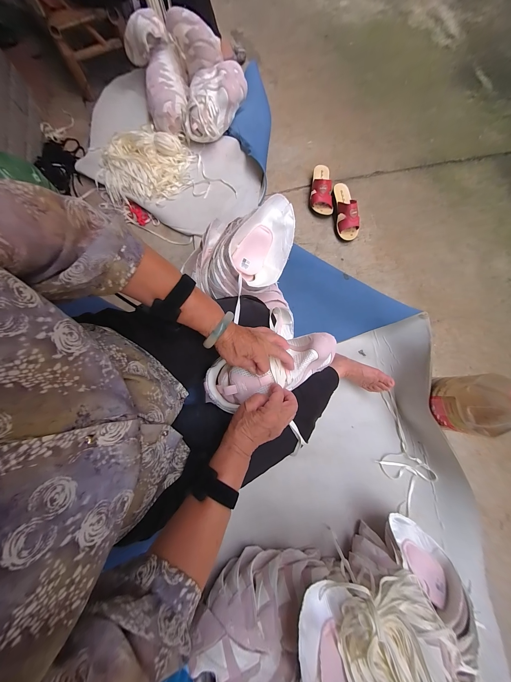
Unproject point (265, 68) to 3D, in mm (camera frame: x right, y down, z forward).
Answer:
(46, -1262, 1049)

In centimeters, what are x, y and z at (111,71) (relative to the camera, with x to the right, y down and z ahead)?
(-61.8, -115.2, 96.9)

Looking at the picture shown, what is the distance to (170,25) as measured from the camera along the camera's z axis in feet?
2.614

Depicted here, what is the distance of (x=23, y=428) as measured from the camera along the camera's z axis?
16.1cm

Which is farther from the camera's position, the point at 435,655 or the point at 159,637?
the point at 435,655

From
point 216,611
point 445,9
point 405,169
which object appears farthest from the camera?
point 445,9

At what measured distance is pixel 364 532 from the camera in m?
0.618

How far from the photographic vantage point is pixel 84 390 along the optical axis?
0.657 ft

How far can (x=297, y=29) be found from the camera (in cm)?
107.8

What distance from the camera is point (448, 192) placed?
3.046 feet

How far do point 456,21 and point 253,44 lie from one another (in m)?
1.061

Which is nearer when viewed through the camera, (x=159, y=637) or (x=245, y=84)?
(x=159, y=637)

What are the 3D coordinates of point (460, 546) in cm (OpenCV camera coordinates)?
(60.2, 60.5, 66.6)

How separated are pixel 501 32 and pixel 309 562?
8.015ft

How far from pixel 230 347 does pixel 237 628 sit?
0.623 metres

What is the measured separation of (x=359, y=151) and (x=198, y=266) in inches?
37.12

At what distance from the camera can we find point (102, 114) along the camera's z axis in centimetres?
99.1

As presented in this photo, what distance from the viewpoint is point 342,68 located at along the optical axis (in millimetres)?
1065

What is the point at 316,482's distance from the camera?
0.696 meters

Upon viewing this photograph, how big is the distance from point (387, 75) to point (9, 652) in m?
1.866

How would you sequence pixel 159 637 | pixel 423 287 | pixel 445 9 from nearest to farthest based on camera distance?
pixel 159 637, pixel 423 287, pixel 445 9

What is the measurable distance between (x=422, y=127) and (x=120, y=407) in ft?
5.059

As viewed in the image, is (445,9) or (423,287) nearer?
(423,287)
